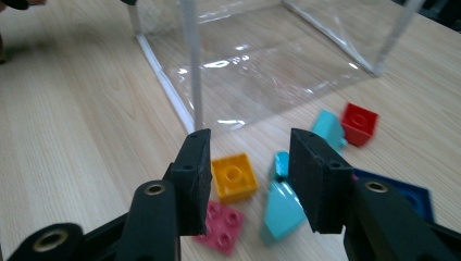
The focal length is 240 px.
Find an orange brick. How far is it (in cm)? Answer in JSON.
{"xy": [234, 175], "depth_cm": 19.1}
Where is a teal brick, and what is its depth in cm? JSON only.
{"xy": [282, 210], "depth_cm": 16.1}
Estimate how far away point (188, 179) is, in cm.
7.3
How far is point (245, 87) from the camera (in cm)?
27.2
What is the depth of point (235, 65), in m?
0.29
